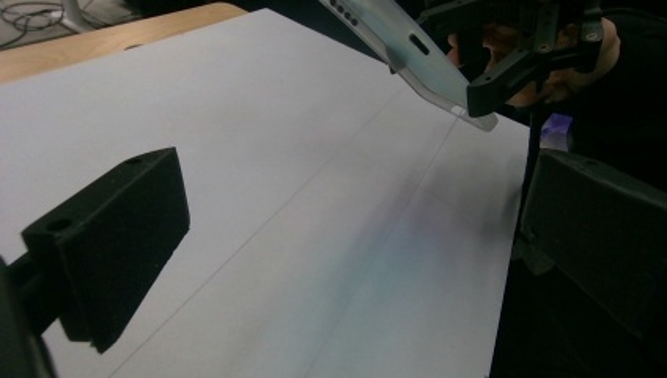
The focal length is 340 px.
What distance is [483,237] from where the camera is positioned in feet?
1.104

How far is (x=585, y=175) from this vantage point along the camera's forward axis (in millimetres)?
72

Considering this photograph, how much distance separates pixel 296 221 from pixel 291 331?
0.313 feet

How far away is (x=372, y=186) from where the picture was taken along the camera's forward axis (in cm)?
35.0

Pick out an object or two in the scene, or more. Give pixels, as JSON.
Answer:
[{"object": "phone case", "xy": [409, 54]}]

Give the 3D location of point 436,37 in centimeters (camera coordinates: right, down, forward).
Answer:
(7.6, -11.3, 25.2)

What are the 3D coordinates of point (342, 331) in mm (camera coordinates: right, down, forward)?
(6, 99, 238)

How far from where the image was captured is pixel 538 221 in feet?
0.277

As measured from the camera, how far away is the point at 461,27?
0.812ft

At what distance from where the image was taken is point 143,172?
73 millimetres

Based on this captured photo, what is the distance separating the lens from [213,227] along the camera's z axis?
27.4 cm

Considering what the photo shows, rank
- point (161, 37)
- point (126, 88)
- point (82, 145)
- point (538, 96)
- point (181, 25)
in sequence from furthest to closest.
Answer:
1. point (181, 25)
2. point (161, 37)
3. point (126, 88)
4. point (82, 145)
5. point (538, 96)

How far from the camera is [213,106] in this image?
38.3cm

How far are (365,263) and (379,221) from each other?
2.03 inches

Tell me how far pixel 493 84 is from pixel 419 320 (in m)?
0.174

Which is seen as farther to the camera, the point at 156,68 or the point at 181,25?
the point at 181,25

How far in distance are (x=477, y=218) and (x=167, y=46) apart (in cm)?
44.1

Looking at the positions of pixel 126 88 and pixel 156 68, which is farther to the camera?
pixel 156 68
